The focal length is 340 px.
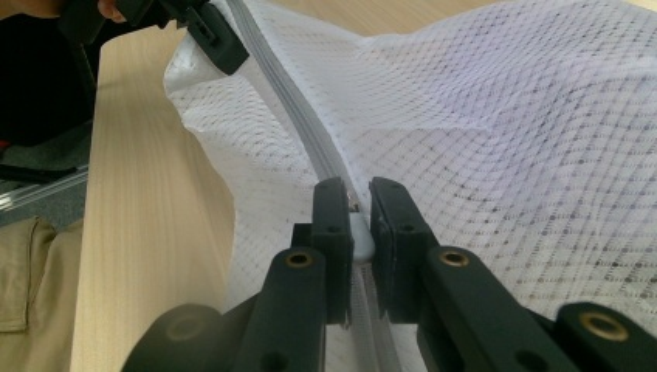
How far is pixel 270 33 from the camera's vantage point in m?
0.186

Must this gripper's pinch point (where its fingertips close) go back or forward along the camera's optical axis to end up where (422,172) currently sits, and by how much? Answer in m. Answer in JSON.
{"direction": "forward", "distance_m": 0.082}

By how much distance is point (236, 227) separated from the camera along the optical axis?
0.694ft

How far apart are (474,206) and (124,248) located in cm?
21.9

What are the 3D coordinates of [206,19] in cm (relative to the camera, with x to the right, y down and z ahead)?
(-6.5, -9.0, 18.1)

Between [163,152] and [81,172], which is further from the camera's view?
[81,172]

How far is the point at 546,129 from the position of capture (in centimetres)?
18.0

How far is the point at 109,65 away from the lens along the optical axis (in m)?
0.385

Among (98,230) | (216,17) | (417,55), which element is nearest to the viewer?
(216,17)

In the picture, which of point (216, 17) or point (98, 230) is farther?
point (98, 230)

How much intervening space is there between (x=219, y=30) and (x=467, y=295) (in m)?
0.180

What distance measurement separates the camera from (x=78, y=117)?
42.55 inches

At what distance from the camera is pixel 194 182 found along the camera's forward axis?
0.249m

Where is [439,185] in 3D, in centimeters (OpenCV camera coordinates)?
(6.4, 0.0, 19.4)

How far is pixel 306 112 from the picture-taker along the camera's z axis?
14.9 cm

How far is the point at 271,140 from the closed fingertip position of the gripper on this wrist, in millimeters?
62

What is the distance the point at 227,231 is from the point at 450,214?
137 mm

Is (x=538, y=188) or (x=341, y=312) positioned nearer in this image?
(x=341, y=312)

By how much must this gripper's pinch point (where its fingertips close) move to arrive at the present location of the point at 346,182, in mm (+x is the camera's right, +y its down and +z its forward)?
(-2, -8, 8)

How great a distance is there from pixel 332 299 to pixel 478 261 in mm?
32

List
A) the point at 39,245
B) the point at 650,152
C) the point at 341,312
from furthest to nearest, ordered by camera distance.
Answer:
the point at 39,245 > the point at 650,152 > the point at 341,312

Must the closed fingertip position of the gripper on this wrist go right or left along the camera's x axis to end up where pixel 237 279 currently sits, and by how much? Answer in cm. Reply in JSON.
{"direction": "left", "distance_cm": 6.0}

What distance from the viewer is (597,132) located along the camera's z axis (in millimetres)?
161

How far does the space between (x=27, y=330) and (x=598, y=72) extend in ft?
1.364

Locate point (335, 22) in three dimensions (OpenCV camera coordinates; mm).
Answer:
(9, -185, 380)

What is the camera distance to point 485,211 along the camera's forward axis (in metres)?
0.185

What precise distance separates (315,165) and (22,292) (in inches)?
11.74
